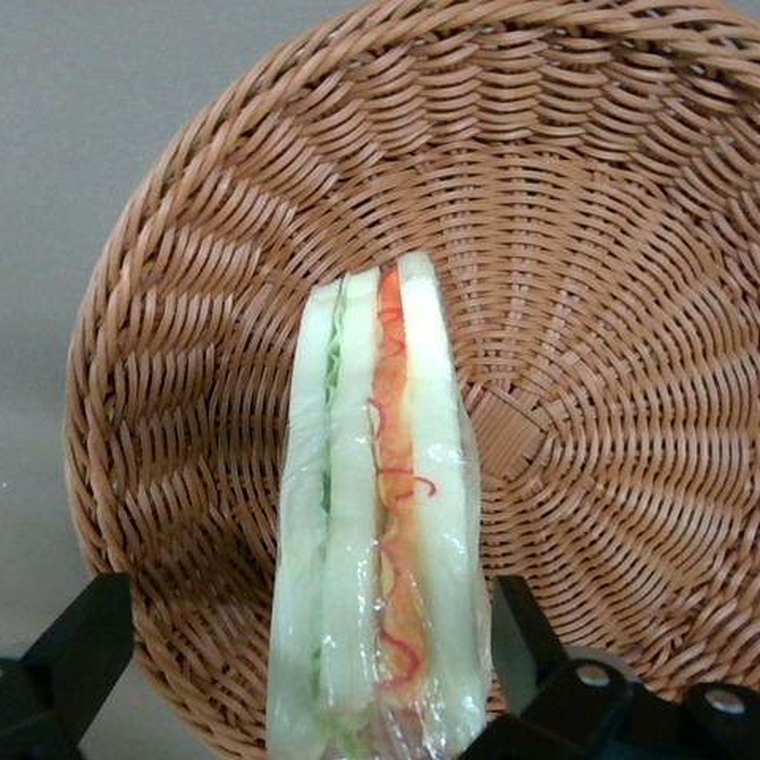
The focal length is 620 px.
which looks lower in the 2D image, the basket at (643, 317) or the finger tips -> In the 2D image, the finger tips appear lower than the basket at (643, 317).
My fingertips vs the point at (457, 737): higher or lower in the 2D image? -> In the 2D image, the fingertips appear higher than the point at (457, 737).
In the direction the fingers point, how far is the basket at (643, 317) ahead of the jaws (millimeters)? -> Looking down the gripper's axis, the fingertips are behind the basket at (643, 317) by 75 mm.
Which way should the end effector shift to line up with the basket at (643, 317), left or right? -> From the hand's current position, the basket at (643, 317) is to the right.
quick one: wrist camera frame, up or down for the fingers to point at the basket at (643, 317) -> Per the wrist feed, pointing the jaws at the basket at (643, 317) needs a move up.
